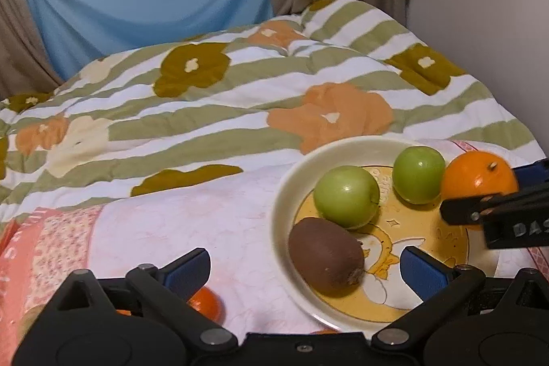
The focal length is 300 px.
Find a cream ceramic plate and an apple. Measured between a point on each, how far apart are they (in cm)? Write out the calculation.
Cream ceramic plate: at (382, 297), depth ~ 21.7 cm
Apple: at (346, 194), depth ~ 23.2 cm
Difference in the image plane ~ 8.5 cm
Depth difference = 23.2 - 21.7 = 1.5 cm
Total distance = sqrt(difference in the image plane**2 + depth difference**2) = sqrt(8.5**2 + 1.5**2) = 8.6 cm
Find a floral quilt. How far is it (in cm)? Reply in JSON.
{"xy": [208, 107], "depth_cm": 69.7}
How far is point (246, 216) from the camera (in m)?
0.281
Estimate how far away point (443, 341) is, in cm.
5.6
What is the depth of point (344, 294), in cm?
22.1
